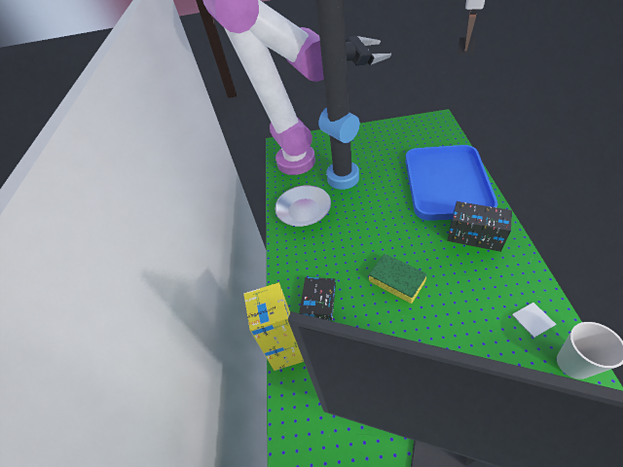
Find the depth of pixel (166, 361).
About 0.604 m.
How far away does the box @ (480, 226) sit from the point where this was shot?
About 0.786 m.
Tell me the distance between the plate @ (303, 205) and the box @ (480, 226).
About 0.450 m.
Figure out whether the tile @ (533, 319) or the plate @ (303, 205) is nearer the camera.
The tile.
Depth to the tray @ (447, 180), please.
About 0.986 m.
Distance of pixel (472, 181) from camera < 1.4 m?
Yes.
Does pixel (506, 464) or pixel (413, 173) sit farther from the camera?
Pixel (413, 173).
